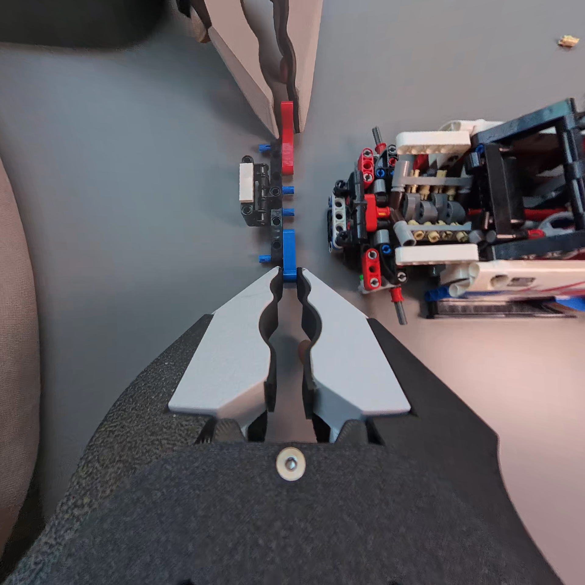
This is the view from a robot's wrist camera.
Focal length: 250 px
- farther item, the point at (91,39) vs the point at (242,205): the point at (91,39)
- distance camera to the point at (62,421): 14 cm
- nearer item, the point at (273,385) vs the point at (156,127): the point at (273,385)
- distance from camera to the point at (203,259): 16 cm
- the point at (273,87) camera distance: 19 cm
